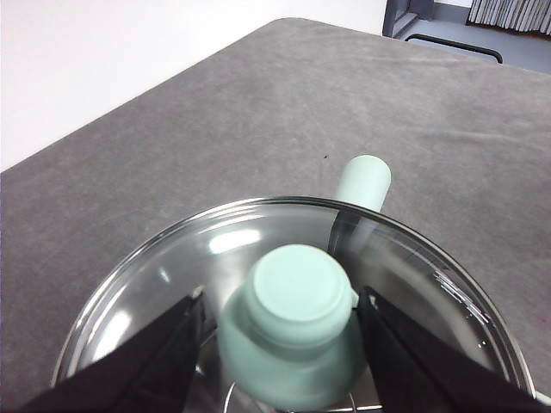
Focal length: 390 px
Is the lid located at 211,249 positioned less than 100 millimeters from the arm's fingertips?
Yes
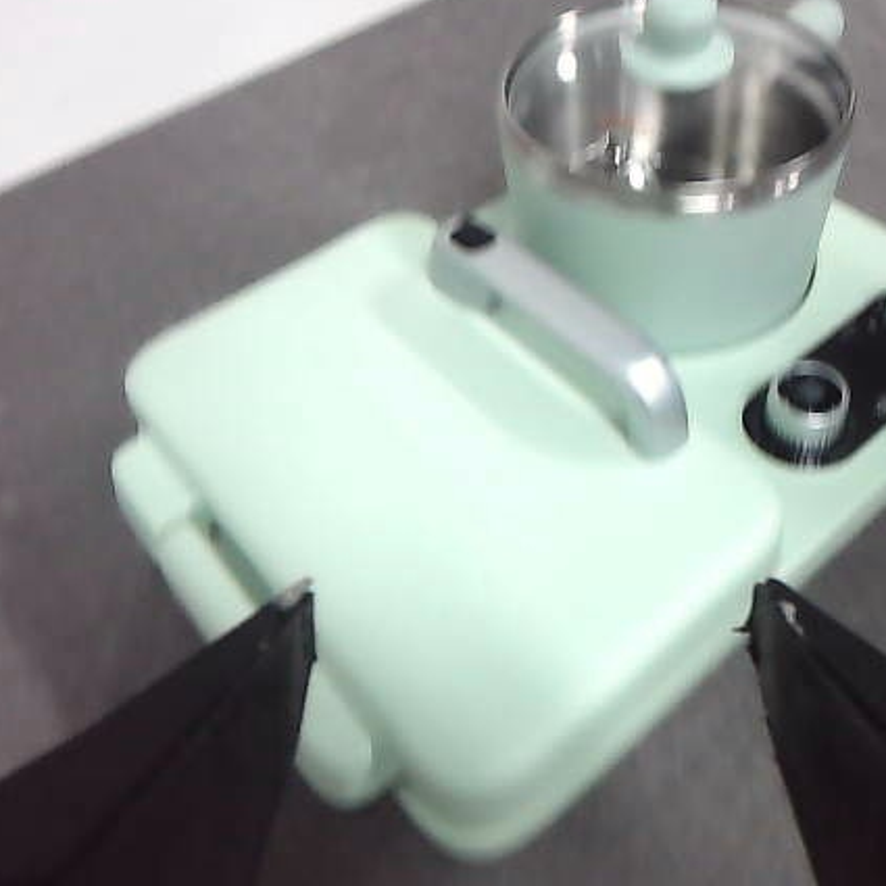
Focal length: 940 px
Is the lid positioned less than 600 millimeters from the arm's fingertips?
Yes
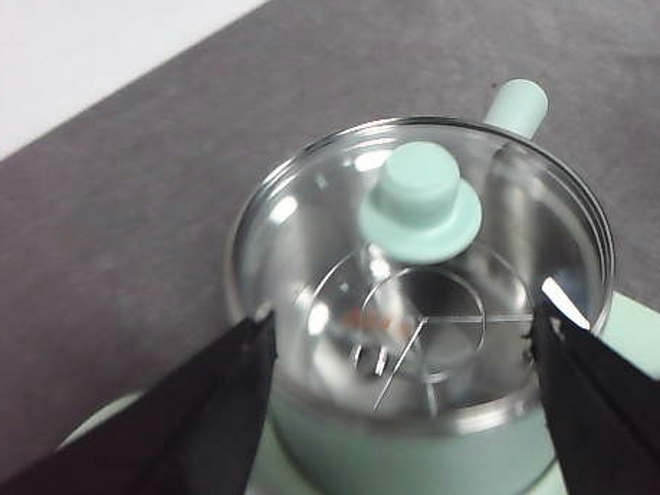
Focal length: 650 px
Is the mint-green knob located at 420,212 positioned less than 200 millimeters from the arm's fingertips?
Yes
